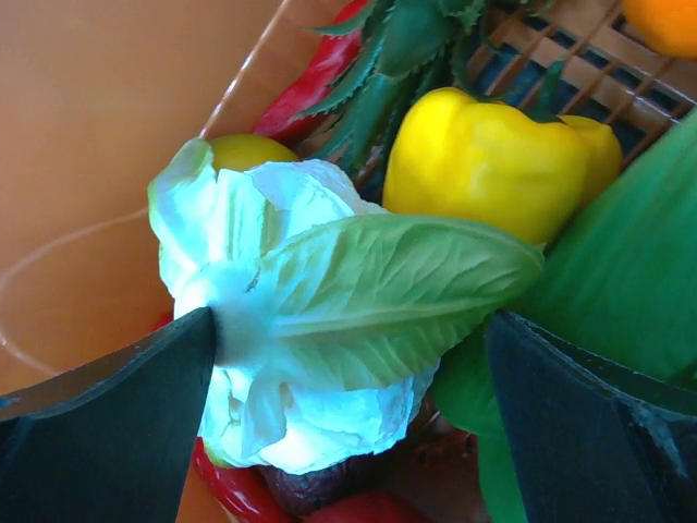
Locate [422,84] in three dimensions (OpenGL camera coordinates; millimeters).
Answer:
(31, 73, -195)

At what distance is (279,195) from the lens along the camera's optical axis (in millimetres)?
141

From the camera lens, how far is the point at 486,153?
0.143m

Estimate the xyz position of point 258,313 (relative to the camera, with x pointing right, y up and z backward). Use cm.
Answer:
(-2.5, -1.5, -13.4)

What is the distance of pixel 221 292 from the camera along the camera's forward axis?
137 millimetres

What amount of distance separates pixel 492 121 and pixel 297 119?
0.103 m

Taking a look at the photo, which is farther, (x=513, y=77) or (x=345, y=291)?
(x=513, y=77)

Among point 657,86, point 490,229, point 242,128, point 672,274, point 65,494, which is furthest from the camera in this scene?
point 242,128

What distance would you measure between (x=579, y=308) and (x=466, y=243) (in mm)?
34

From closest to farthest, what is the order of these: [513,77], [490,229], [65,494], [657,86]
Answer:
[65,494]
[490,229]
[657,86]
[513,77]

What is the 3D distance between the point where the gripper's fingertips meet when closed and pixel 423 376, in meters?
0.029

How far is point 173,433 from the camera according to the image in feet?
0.369

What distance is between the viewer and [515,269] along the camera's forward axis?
0.133 m

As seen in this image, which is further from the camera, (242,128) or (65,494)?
(242,128)

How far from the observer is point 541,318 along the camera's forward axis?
0.130m

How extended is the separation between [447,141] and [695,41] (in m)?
0.079

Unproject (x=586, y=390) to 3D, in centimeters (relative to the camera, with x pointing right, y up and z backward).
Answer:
(4.3, -2.3, -8.4)

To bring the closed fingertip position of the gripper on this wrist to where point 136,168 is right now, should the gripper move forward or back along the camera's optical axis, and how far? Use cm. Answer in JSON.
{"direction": "forward", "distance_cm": 6.7}

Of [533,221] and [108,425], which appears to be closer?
[108,425]

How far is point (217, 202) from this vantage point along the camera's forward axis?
0.464 ft

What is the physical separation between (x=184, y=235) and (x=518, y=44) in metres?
0.160

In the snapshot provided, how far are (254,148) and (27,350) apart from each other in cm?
14.8

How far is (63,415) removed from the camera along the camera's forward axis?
0.071 metres

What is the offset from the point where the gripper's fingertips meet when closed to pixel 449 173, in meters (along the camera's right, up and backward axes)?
(0.032, 0.046, -0.002)

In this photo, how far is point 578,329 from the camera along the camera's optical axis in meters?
0.121

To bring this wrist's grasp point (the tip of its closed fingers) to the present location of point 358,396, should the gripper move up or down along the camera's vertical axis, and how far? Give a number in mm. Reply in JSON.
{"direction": "down", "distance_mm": 21}
